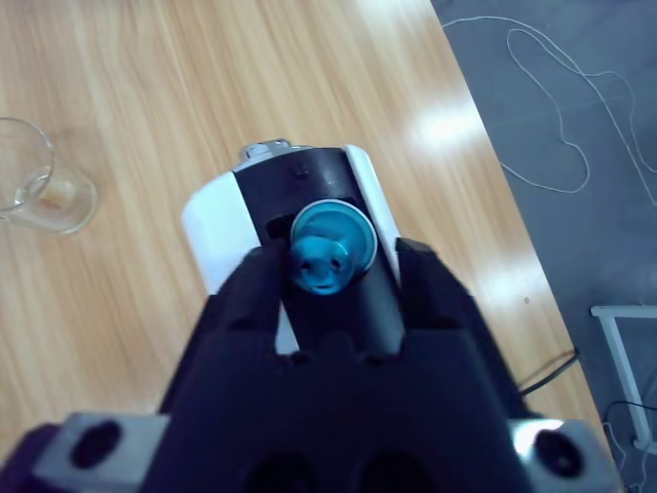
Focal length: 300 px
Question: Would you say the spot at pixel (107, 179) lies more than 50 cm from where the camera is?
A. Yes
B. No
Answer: B. No

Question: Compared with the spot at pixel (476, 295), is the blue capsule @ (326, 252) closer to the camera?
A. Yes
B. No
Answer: A. Yes

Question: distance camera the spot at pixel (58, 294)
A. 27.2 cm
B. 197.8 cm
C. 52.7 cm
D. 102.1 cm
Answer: A. 27.2 cm

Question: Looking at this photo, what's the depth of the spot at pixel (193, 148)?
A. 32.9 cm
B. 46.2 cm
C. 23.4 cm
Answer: A. 32.9 cm

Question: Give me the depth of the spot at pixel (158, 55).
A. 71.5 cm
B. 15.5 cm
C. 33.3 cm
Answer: C. 33.3 cm

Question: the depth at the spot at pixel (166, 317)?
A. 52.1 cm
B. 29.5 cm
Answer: B. 29.5 cm

